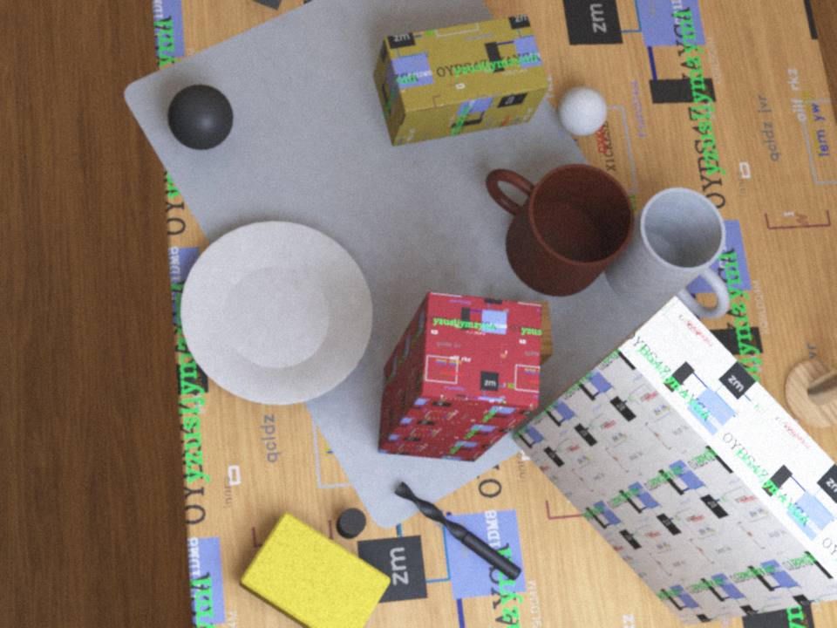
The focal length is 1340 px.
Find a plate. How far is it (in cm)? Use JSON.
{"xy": [276, 312], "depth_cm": 105.2}
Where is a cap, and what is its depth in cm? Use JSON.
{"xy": [350, 523], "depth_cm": 99.2}
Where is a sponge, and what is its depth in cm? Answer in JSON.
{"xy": [313, 578], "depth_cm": 96.9}
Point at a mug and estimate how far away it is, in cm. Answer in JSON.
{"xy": [679, 242], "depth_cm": 111.2}
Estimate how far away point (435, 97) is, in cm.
105.5
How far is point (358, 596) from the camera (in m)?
0.971
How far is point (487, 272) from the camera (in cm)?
109.6
